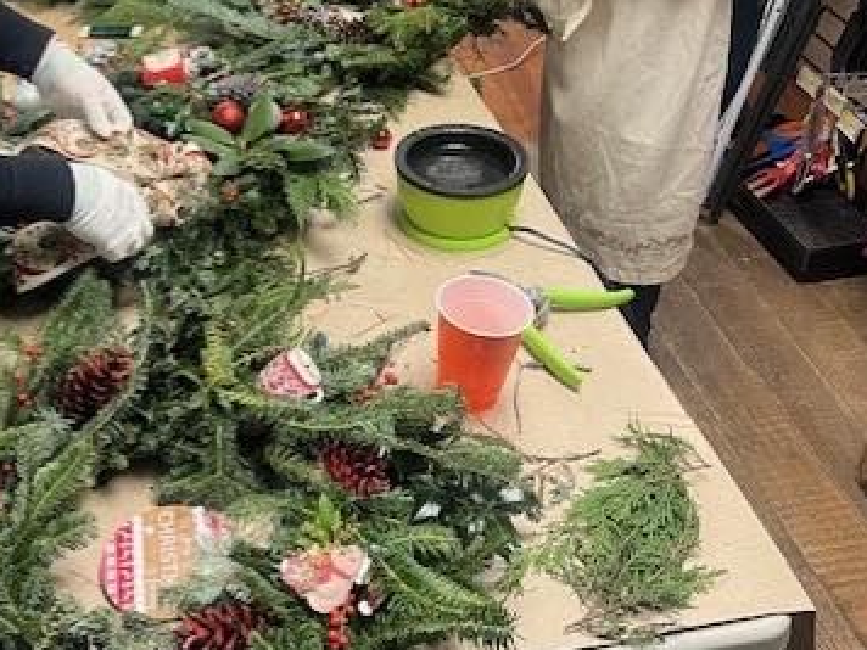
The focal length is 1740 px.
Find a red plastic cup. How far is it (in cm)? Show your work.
Location: (480, 337)
Edges: (471, 412), (488, 276)
Span in the image = √((488 - 471)² + (412 - 276)²) = 137 px
Real span ≈ 13.1 cm
Distance from the camera = focal length × real span / span in the image = 1740 × 13.1 / 137 = 166.4 cm
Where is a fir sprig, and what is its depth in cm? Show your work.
Location: (631, 539)
Edges: (612, 639), (653, 434)
Span in the image = √((653 - 612)² + (639 - 434)²) = 209 px
Real span ≈ 18.6 cm
Distance from the camera = focal length × real span / span in the image = 1740 × 18.6 / 209 = 154.9 cm
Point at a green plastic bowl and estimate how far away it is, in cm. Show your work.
Location: (459, 186)
Edges: (398, 217), (524, 152)
Span in the image = √((524 - 398)² + (217 - 152)²) = 142 px
Real span ≈ 15.5 cm
Distance from the camera = focal length × real span / span in the image = 1740 × 15.5 / 142 = 189.9 cm
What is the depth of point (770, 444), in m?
2.785
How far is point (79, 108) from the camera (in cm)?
196.8
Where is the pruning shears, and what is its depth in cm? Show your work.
Location: (561, 303)
Edges: (544, 366), (575, 288)
Span in the image = √((575 - 544)² + (366 - 288)²) = 84 px
Real span ≈ 8.6 cm
Distance from the camera = focal length × real span / span in the image = 1740 × 8.6 / 84 = 178.1 cm
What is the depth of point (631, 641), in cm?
148.8
